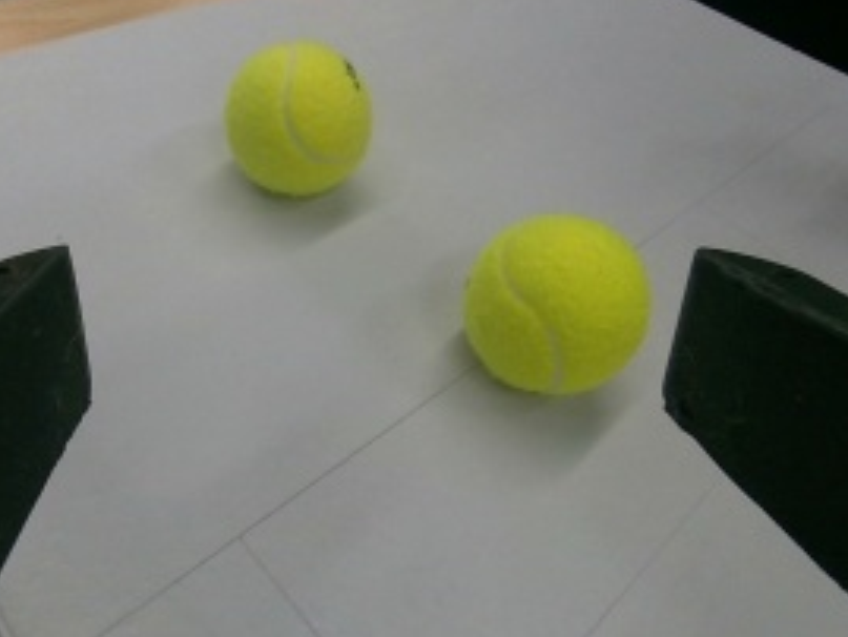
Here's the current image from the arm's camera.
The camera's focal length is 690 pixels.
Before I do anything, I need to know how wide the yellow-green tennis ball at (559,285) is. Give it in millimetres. 61mm
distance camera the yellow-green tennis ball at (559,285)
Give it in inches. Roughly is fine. It's about 9in away.
